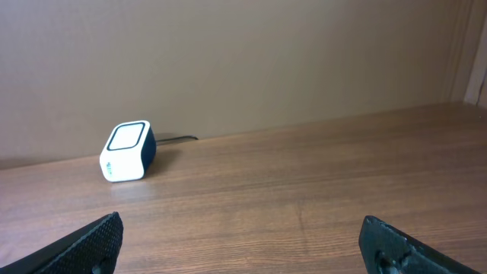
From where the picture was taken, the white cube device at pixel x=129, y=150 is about 494 mm away.
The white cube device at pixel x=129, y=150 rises 85 mm from the tabletop.
